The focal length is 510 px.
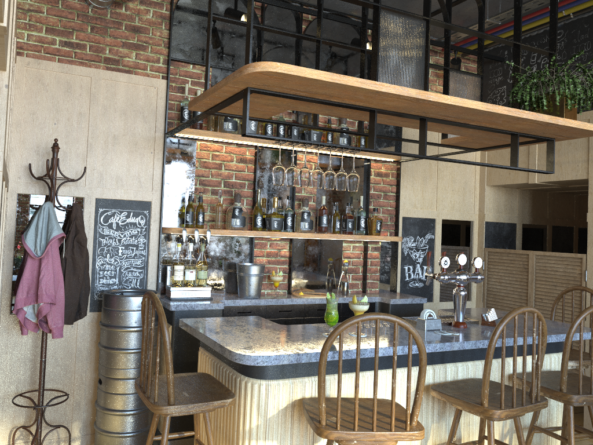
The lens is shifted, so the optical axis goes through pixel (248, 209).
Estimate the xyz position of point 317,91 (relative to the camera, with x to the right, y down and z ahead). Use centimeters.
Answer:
(32, -55, 238)

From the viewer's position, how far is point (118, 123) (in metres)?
3.53

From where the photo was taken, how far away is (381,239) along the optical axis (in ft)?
13.9

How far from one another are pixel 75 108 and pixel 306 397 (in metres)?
2.37

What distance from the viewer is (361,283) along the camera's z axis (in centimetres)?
437

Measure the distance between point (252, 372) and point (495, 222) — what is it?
3637 mm

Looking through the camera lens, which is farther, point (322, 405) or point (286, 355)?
point (286, 355)

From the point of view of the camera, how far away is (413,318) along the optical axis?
9.94 feet

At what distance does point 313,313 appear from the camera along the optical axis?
3.87 meters

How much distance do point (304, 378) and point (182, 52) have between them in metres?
2.50

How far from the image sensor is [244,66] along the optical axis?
2158mm

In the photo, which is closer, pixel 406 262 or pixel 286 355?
pixel 286 355

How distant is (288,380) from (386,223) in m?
2.56

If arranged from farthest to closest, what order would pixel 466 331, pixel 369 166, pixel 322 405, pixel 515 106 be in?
pixel 369 166 > pixel 515 106 > pixel 466 331 > pixel 322 405

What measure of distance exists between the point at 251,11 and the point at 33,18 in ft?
5.71

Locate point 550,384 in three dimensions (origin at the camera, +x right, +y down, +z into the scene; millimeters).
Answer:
(1554, 898, 2618)

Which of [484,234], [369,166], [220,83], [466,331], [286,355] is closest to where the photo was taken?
[286,355]

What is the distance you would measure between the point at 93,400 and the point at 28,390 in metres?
0.42

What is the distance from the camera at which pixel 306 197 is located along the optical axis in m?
4.02

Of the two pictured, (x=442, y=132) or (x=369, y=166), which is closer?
(x=442, y=132)

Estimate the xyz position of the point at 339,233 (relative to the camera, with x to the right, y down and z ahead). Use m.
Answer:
(0.74, 0.20, 4.13)

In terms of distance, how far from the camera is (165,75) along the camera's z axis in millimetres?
3680

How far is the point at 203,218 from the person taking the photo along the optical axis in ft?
12.0
